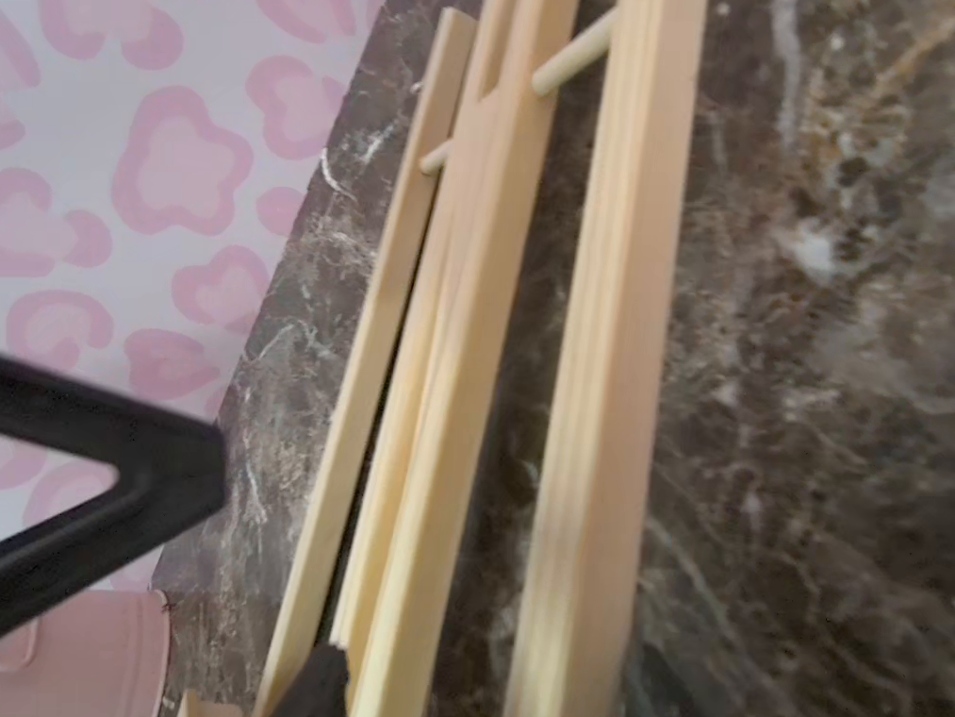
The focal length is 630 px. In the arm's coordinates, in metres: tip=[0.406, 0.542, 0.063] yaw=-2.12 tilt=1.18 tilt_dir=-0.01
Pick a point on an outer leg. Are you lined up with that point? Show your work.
Outer leg: at (617, 337)
Spot straight below the gripper: (493, 678)
Error right in the picture ~ 0.026 m
Error up in the picture ~ 0.045 m
Picture right, in the arm's axes = (cos(yaw), sin(yaw)) = (cos(-2.12), sin(-2.12)) = (-0.522, -0.853)
Picture up, in the arm's axes = (-sin(yaw), cos(yaw)) = (0.853, -0.522)
Move = error right * picture right + error up * picture up = 0.026 * (-0.522, -0.853) + 0.045 * (0.853, -0.522) = (0.025, -0.046) m
Target = tip + move = (0.406, 0.542) + (0.025, -0.046) = (0.431, 0.496) m
Length of the move = sqrt(0.025**2 + (-0.046)**2) = 0.052 m
Lined up (within 0.02 m)? 0.052 >= 0.02, so no
